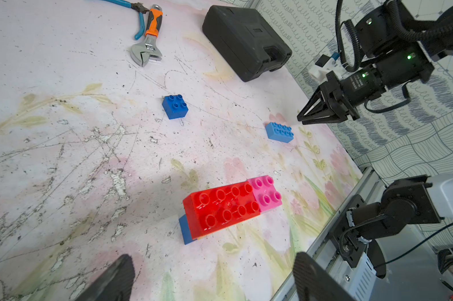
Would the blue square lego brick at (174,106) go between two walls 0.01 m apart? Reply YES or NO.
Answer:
NO
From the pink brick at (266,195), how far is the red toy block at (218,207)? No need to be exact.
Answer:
About 0.05 m
